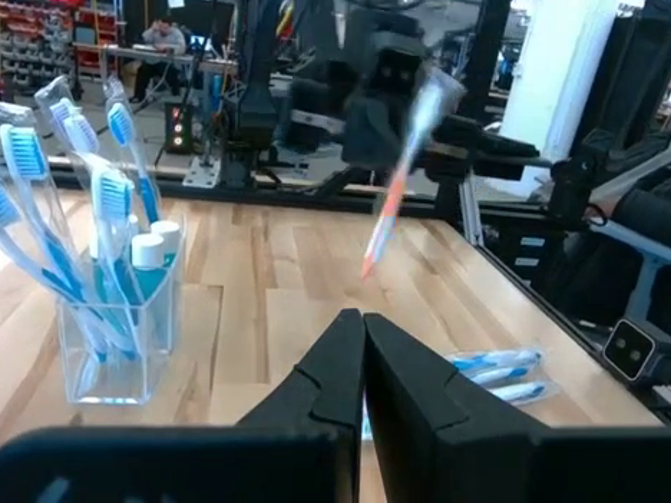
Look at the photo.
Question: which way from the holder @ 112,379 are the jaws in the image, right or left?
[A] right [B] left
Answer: [A]

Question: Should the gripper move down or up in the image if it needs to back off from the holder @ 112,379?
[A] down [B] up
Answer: [B]

